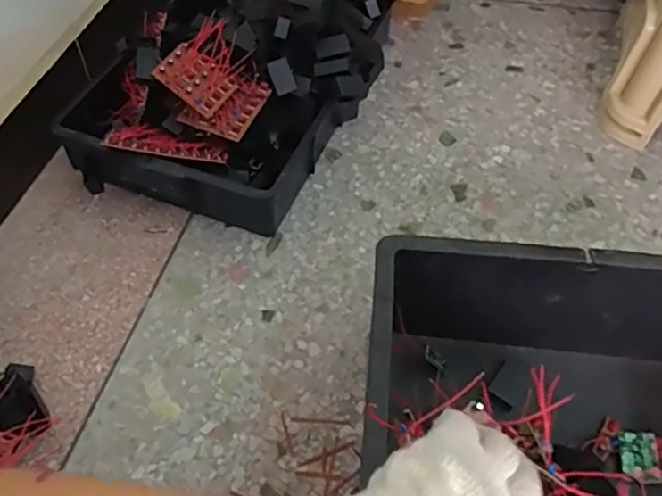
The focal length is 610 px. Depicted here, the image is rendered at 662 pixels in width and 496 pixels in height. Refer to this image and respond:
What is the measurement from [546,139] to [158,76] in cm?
57.6

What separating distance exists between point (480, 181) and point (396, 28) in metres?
0.386

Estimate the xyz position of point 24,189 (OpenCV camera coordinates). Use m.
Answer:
(-0.442, -0.084, 0.846)

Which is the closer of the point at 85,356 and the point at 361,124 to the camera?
the point at 85,356

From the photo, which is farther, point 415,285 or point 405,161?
point 405,161

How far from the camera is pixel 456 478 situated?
0.343 m

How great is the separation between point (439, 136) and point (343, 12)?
0.235 meters

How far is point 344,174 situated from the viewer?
2.923ft

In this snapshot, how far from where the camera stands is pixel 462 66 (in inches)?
41.39

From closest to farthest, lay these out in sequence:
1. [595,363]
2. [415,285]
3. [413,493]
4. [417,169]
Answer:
1. [413,493]
2. [415,285]
3. [595,363]
4. [417,169]

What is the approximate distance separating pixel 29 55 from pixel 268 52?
1.110 feet

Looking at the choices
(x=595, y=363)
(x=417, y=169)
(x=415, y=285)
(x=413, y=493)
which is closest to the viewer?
(x=413, y=493)

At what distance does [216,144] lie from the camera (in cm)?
79.9

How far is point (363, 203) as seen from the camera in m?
0.856

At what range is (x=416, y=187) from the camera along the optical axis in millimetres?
873

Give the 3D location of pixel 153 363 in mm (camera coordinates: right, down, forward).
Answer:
(-206, 133, 704)

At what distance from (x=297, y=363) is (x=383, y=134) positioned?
1.327 ft

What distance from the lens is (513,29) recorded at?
3.659ft

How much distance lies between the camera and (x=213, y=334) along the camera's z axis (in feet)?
2.396

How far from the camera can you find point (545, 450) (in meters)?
0.540

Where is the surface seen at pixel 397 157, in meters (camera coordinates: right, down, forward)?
(0.097, -0.135, 0.913)

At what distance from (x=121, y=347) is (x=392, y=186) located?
1.387ft

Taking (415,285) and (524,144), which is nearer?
(415,285)
